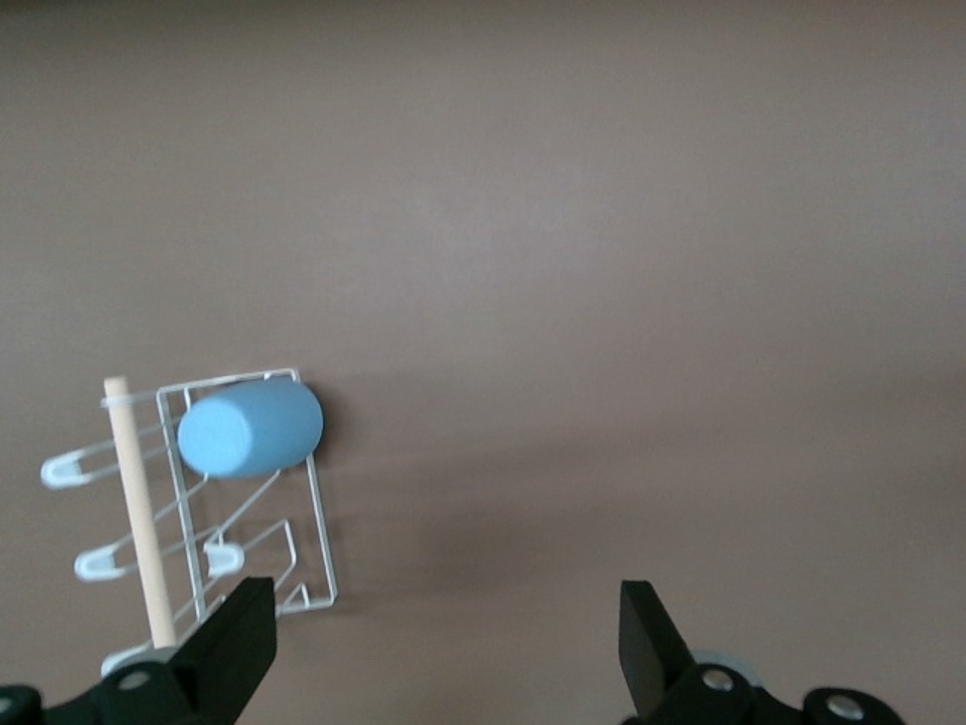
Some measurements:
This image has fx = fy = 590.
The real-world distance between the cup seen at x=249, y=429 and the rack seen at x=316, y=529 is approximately 7.7 in.
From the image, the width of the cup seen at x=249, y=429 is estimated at 2.9 in.
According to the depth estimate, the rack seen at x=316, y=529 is 22.0 in from the camera.
